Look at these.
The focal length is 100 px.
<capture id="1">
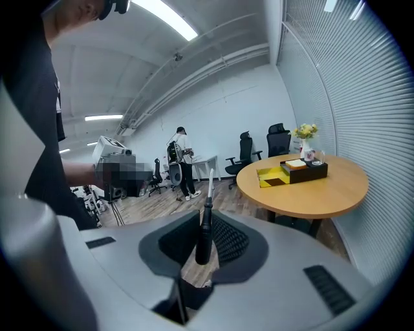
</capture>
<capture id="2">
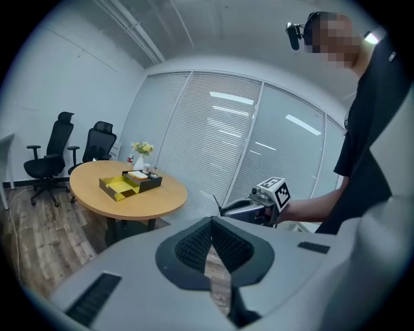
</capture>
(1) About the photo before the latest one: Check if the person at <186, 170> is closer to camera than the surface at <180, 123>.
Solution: Yes.
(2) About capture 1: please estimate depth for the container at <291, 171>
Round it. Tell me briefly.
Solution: I'd estimate 0.4m.
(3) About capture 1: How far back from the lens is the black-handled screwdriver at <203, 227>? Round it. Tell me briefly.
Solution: Estimated at 0.1m.
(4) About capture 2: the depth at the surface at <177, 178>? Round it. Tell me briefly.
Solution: The camera is 1.3m from the surface at <177, 178>.
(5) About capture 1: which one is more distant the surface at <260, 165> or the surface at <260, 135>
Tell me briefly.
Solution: The farther one is the surface at <260, 135>.
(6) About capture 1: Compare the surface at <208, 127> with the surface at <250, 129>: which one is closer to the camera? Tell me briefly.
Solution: Pretty sure it's the surface at <250, 129>.
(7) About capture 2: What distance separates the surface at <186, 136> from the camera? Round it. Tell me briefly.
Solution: Approximately 1.3m.
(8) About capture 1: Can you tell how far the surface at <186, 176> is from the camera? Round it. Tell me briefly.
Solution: That's 2.0m.
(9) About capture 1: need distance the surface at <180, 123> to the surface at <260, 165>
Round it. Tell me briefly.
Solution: Somewhere around 2.8m.
